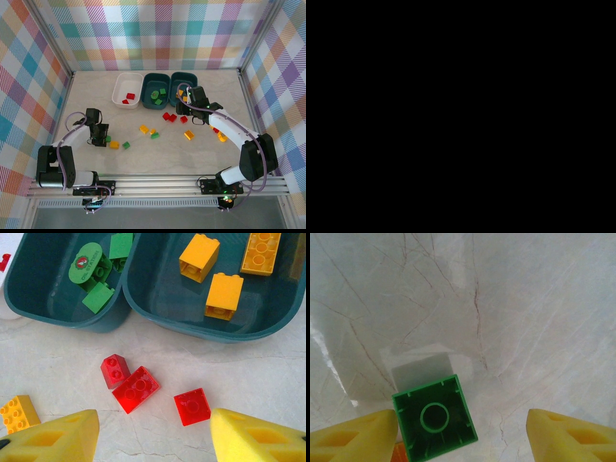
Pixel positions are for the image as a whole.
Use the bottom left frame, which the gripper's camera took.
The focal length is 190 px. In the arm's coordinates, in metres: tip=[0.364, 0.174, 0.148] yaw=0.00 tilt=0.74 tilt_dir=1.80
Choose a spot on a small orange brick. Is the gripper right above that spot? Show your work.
Small orange brick: at (18, 413)
Going straight down, the gripper lands at: (175, 408)
Error right in the picture ≈ -0.204 m
Error up in the picture ≈ -0.009 m
Picture right, in the arm's axes = (cos(yaw), sin(yaw)) = (cos(0.00), sin(0.00)) = (1.000, 0.000)
Picture up, in the arm's axes = (-sin(yaw), cos(yaw)) = (0.000, 1.000)
Move = error right × picture right + error up × picture up = -0.204 × (1.000, 0.000) + (-0.009) × (0.000, 1.000) = (-0.204, -0.009) m
Target = tip + move = (0.364, 0.174) + (-0.204, -0.009) = (0.160, 0.165) m
Length of the move = √((-0.204)² + (-0.009)²) = 0.204 m
Lined up (within 0.02 m)? 0.204 ≥ 0.02, so no
